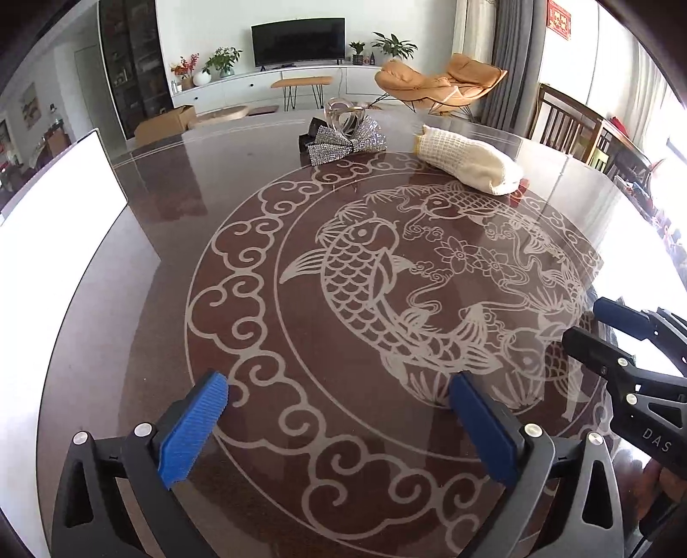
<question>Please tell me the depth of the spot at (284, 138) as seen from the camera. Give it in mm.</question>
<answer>257</answer>
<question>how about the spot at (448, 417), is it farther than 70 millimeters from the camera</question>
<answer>yes</answer>
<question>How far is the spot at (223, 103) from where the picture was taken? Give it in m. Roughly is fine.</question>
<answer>1.95</answer>
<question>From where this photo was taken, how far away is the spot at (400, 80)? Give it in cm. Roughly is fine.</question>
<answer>131</answer>
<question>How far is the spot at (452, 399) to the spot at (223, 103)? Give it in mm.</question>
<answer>2953</answer>
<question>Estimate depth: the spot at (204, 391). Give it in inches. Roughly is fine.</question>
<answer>3</answer>
